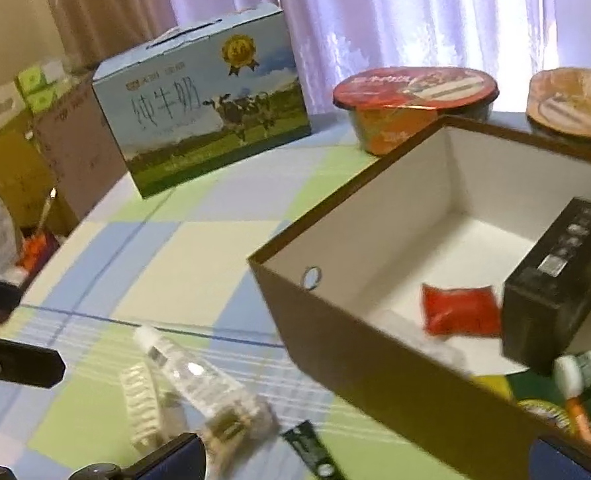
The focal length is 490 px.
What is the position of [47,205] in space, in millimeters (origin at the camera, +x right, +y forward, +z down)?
(-689, 1252, -117)

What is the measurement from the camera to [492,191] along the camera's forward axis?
0.445 metres

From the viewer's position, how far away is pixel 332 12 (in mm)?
1454

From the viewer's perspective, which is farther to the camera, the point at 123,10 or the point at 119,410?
the point at 123,10

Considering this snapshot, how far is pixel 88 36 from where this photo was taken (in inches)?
72.10

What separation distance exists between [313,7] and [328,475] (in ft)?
4.801

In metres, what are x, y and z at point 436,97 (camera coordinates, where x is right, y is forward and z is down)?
(0.155, 0.536, -0.167)

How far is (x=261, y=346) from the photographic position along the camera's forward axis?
434mm

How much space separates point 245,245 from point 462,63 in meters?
1.128

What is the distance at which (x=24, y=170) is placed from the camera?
48.47 inches

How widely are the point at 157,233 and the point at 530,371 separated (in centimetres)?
48.1

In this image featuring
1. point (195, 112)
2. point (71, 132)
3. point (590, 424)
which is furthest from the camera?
point (71, 132)

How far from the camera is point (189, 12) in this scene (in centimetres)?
157.2

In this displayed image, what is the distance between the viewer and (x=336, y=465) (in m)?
0.312

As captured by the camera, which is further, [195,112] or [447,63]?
[447,63]

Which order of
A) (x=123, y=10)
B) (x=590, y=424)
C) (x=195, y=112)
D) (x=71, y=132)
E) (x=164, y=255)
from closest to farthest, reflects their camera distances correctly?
(x=590, y=424), (x=164, y=255), (x=195, y=112), (x=71, y=132), (x=123, y=10)

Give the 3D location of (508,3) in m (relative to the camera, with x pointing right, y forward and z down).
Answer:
(0.564, 1.196, -0.694)

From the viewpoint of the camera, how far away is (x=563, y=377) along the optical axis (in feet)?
0.970

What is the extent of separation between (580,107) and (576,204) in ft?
0.581

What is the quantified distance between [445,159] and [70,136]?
3.893 feet

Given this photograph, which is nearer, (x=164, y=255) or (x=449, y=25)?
(x=164, y=255)

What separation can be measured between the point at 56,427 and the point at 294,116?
511 mm

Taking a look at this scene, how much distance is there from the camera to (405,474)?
11.82 inches
